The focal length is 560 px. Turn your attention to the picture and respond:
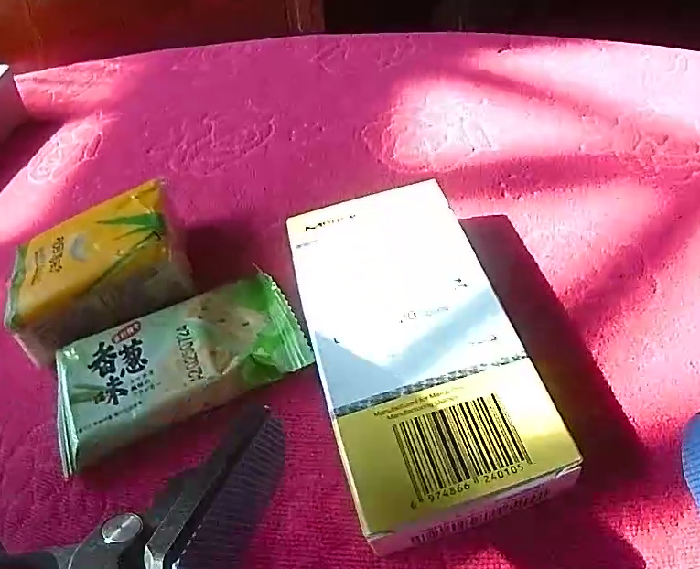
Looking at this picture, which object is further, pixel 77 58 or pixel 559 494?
pixel 77 58

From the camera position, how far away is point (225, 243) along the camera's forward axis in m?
0.23

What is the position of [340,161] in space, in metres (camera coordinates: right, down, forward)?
(-0.005, -0.055, 0.250)

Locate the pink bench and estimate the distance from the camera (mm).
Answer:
[673,184], 208 mm

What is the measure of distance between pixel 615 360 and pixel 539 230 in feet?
0.21

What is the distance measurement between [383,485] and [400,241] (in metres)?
0.08

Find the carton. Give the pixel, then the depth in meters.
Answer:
[425,349], 0.151 meters

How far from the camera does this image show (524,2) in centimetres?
100.3

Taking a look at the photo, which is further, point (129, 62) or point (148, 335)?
point (129, 62)

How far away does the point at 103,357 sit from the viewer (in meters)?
0.18

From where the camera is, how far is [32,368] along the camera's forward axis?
7.85 inches

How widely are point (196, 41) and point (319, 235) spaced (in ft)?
0.87

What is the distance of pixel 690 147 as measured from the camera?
223 mm

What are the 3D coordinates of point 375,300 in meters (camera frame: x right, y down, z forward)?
(0.007, 0.005, 0.165)

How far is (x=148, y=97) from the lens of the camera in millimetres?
328

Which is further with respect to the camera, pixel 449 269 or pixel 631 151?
pixel 631 151

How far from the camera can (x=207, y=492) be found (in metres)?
0.09

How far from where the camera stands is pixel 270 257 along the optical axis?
0.711 feet

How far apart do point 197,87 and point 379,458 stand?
270mm
